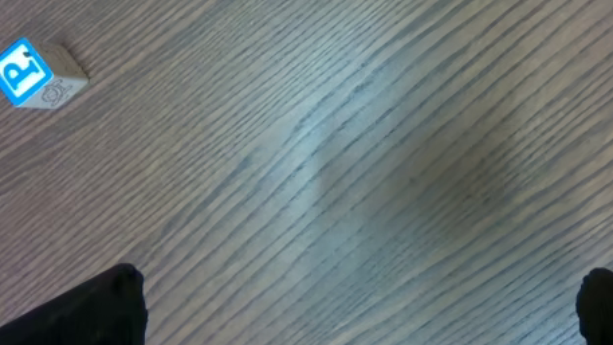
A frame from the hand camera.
Does the blue-lettered cube surpass 9.7 centimeters in width?
No.

